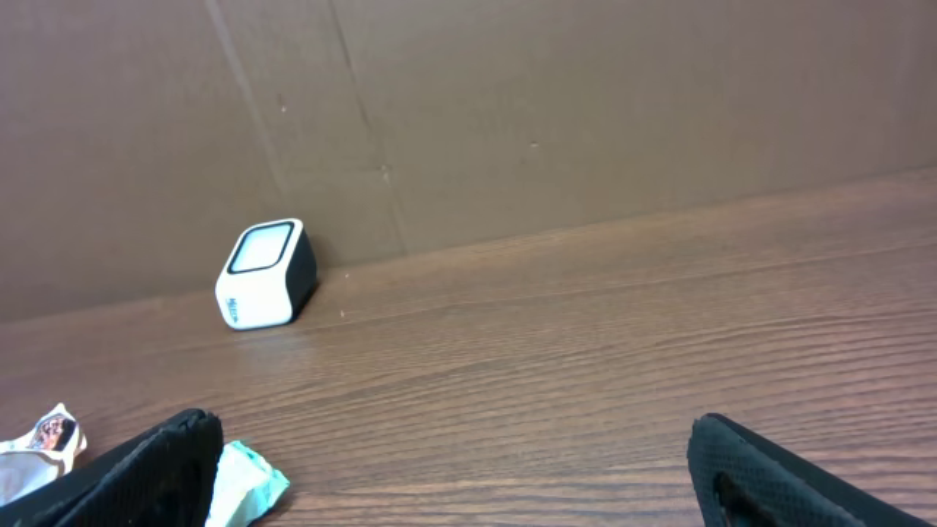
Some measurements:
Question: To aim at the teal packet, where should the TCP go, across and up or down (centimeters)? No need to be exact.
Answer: 14 cm to the left, 19 cm down

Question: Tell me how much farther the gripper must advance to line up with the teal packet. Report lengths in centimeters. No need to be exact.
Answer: 14 cm

